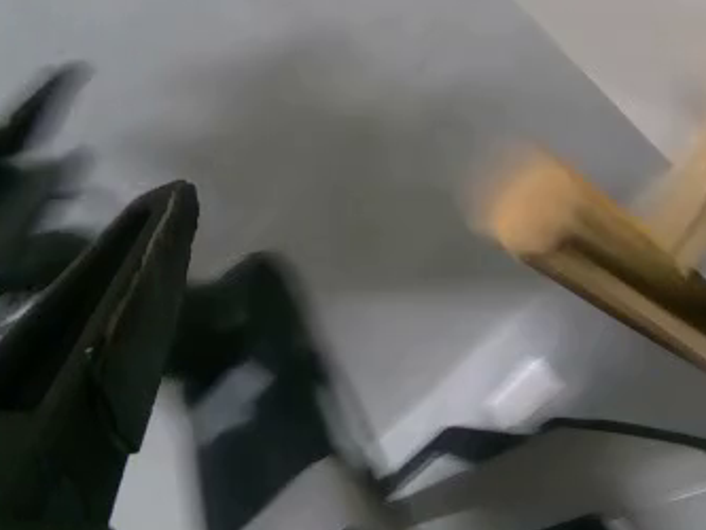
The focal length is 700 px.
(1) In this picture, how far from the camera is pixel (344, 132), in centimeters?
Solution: approx. 65.4 centimeters
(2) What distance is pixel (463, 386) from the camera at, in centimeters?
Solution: approx. 93.9 centimeters
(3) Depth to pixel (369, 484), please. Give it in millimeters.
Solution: approx. 443 millimeters
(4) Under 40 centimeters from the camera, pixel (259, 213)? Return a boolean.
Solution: false
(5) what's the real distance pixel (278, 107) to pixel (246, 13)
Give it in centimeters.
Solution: approx. 9.5 centimeters
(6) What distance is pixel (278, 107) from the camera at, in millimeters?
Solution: approx. 622 millimeters
